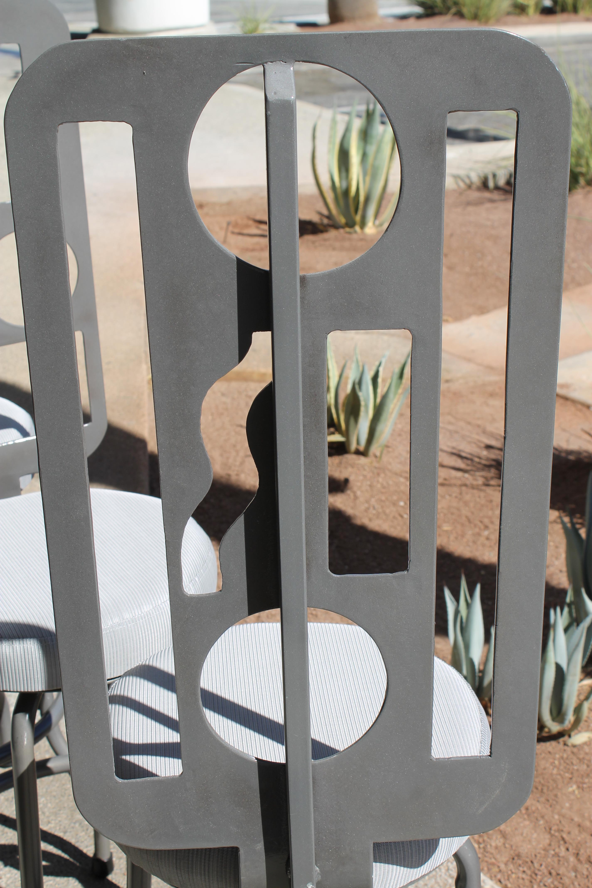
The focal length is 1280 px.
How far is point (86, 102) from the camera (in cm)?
201.0
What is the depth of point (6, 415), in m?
2.545
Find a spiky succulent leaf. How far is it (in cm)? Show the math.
Position in the image: (346, 166)
Edge pixels: (348, 227), (354, 102)
Apparent span = sqrt((354 - 348)**2 + (227 - 102)**2) = 125 px
True span ~ 46.0 cm
Distance from the camera = focal length * true span / apparent span = 1280 * 46.0 / 125 = 471.0 cm
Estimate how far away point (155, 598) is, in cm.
229.7
